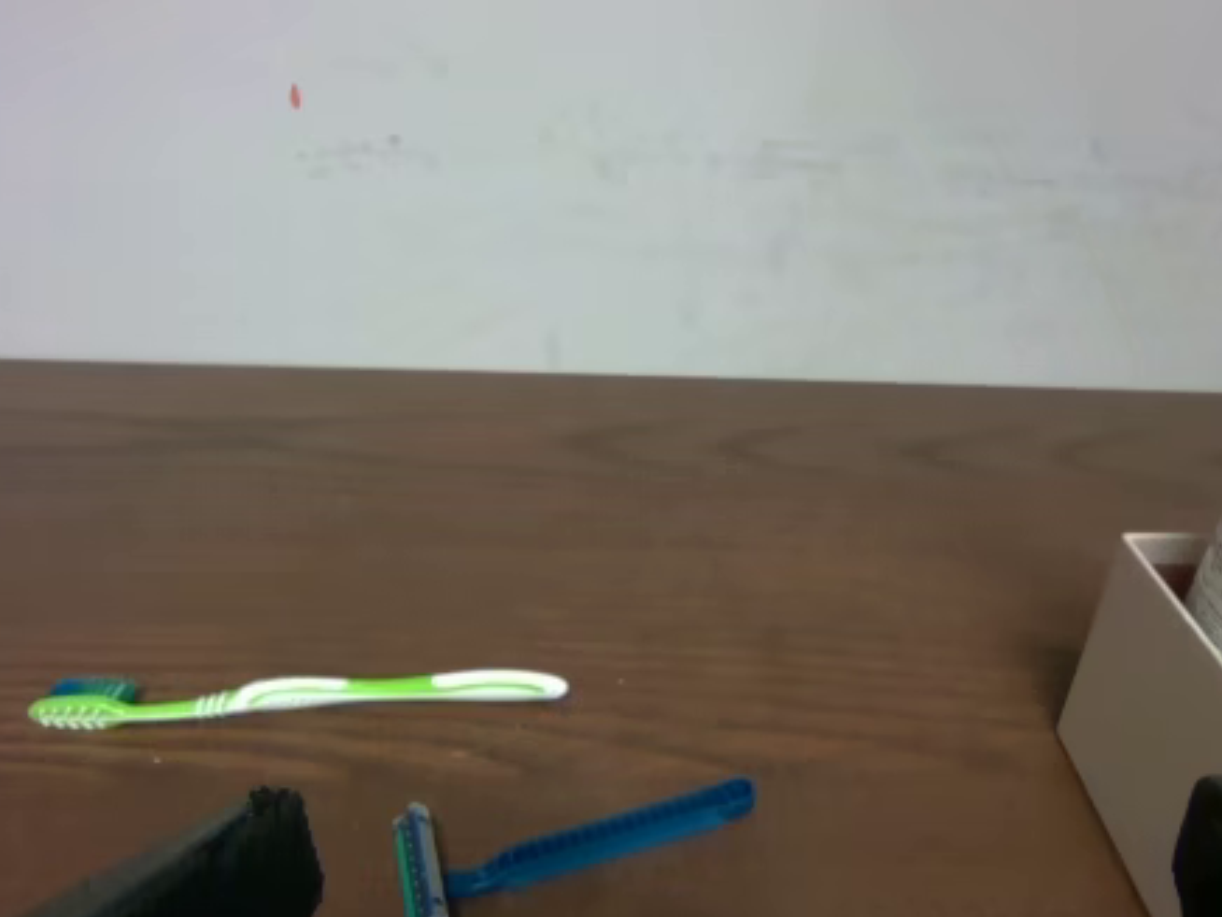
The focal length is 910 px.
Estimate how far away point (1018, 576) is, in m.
0.443
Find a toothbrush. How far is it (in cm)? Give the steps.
Position in the image: (91, 702)
Edges: (31, 705), (564, 693)
Size in the image = √((564 − 31)² + (705 − 693)²) = 533 px
True size ≈ 19.1 cm
Depth = focal length × true size / size in the image = 910 × 19.1 / 533 = 32.6 cm
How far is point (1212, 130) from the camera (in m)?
0.560
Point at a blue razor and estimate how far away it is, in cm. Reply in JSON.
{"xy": [665, 823], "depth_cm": 30.3}
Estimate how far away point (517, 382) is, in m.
0.600
